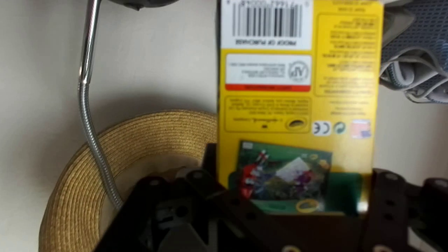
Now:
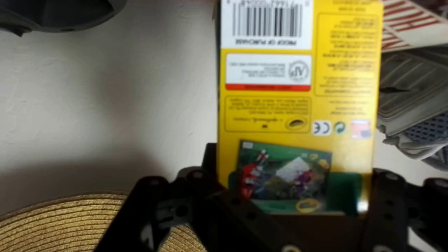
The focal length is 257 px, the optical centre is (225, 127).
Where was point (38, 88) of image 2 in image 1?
[133, 46]
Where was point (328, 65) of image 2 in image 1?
moved
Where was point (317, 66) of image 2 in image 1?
moved
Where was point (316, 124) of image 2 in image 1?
moved
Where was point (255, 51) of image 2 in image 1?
moved
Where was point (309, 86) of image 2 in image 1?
moved
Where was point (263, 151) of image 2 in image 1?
moved
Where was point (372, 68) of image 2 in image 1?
moved
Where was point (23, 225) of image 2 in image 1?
[138, 124]
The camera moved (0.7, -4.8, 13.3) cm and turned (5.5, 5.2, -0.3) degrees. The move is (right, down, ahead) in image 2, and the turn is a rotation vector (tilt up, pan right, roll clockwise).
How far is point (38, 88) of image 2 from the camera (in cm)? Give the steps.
Match in image 1: (133, 46)
Lens distortion: small
With the camera's turn undone = (133, 46) rotated by (-5.5, -5.2, 0.3) degrees = (109, 69)
Disparity in x = 109 − 38 = 71 px
Pixels from centre = 109 − 225 = -116 px
Depth = (focal length × move right − pixels from centre × move ahead) / disparity = (257 × 0.7 − (-116) × 13.3) / 71 = (179.9 − (-1542.8)) / 71 = 1722.7 / 71 = 24.3 cm
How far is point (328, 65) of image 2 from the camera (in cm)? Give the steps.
Match in image 1: it moved, so can't triangulate
Depth ≈ 11.2 cm
